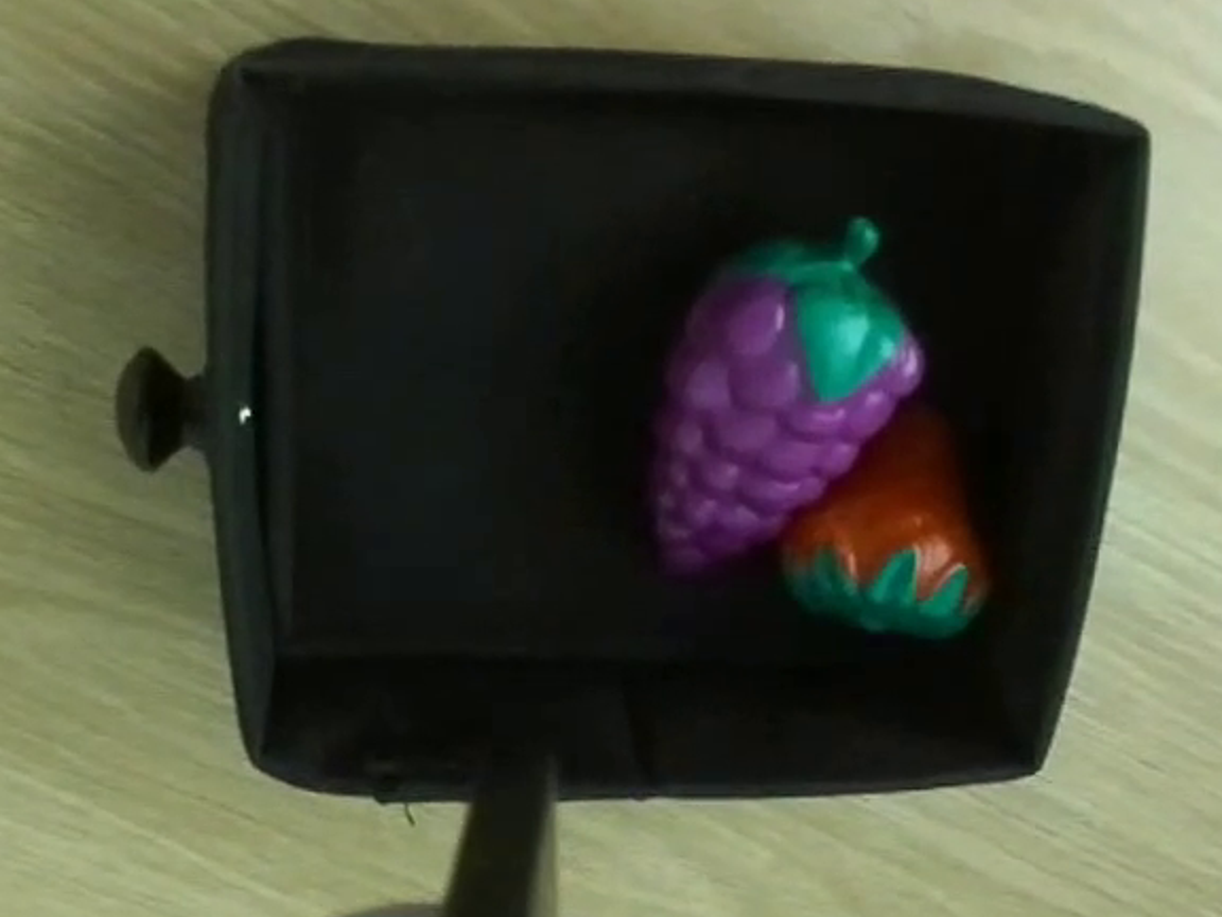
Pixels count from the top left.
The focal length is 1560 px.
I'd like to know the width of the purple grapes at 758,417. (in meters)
0.057 meters
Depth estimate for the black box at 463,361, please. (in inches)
13.3 inches
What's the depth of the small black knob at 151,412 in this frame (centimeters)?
30.1 centimeters
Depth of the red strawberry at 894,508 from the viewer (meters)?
0.320 meters
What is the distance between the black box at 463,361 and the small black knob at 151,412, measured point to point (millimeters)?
68 millimeters
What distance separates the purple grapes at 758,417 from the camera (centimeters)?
30.5 centimeters
